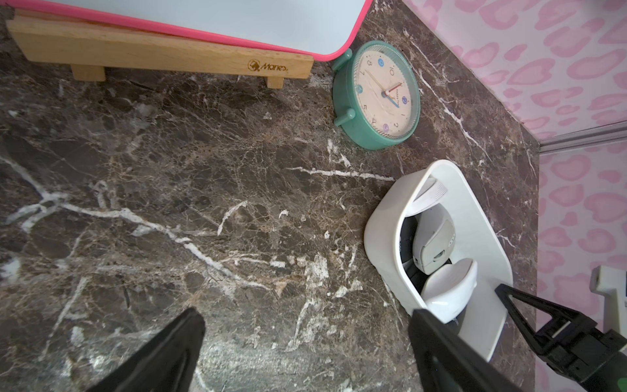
Teleop check — nudging the hand 3.5 cm forward, would it still be short of the wooden easel at (53, 38)?
(1) Yes
(2) No
Answer:
1
how far to strafe and how far to raise or lower to aim at the wooden easel at (53, 38)
(1) left by 14.4 cm, up by 10.7 cm
(2) right by 14.4 cm, down by 10.7 cm
(3) left by 14.4 cm, down by 10.7 cm
(4) right by 14.4 cm, up by 10.7 cm
Answer:
1
